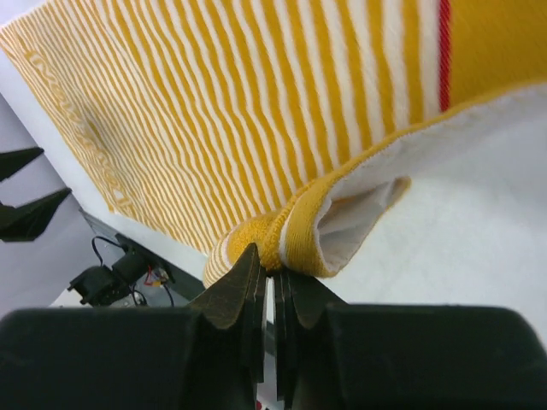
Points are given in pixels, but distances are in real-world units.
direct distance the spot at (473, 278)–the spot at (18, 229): 51 centimetres.
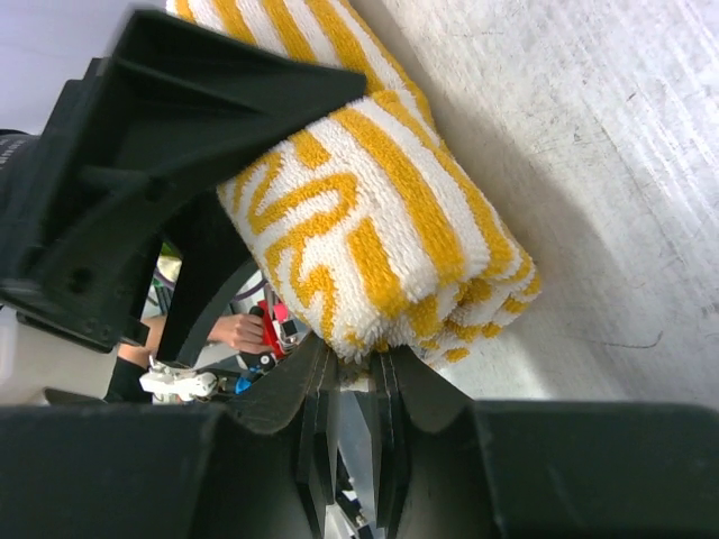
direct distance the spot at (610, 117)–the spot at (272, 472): 10 centimetres.
